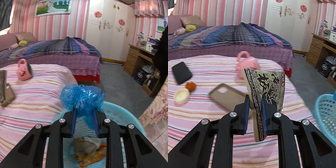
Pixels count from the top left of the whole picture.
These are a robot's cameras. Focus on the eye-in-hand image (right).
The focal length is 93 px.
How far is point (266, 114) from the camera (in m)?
0.078
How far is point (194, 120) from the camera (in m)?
0.178
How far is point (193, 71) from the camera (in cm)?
34.2
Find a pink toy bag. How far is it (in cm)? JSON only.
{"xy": [246, 64], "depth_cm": 32.3}
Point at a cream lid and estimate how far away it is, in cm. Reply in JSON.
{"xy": [181, 96], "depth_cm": 22.5}
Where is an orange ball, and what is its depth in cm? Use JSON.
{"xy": [191, 86], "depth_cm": 25.4}
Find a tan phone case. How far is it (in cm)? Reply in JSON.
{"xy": [229, 96], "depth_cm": 27.0}
